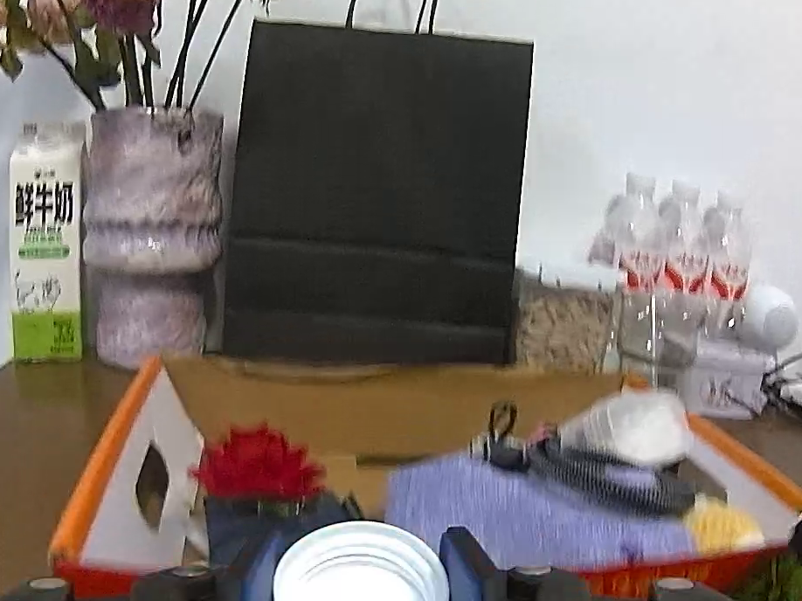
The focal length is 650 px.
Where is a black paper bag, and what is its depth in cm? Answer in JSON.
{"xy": [383, 200], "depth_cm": 55.5}
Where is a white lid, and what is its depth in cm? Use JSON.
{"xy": [361, 597], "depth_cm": 13.0}
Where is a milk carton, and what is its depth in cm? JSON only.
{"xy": [48, 244], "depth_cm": 56.2}
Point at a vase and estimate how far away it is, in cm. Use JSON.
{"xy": [153, 235], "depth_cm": 54.0}
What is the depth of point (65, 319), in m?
0.589
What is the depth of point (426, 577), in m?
0.132
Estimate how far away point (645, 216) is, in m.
0.639
